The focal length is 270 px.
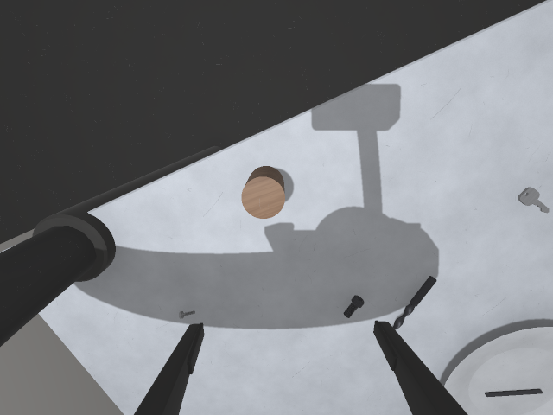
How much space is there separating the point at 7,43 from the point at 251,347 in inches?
53.02

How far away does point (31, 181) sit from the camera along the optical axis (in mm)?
1134

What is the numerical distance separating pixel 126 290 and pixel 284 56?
92.4 cm

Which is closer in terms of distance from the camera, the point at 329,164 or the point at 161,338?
the point at 329,164

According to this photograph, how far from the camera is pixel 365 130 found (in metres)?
0.30

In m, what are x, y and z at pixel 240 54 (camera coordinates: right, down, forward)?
(-0.128, -0.546, 0.981)

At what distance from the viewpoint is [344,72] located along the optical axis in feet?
3.27

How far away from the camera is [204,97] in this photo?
3.368 ft

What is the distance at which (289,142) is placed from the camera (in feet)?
1.00

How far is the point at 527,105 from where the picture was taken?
29.1 cm

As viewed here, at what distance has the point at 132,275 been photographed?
361 mm

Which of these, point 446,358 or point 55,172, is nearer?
point 446,358

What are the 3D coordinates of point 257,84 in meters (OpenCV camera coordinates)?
(-0.072, -0.454, 1.011)

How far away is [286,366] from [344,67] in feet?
3.19

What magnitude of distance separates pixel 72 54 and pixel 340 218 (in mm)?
1185

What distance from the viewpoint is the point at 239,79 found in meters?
1.01

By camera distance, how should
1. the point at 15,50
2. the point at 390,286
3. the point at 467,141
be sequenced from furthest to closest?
the point at 15,50, the point at 390,286, the point at 467,141
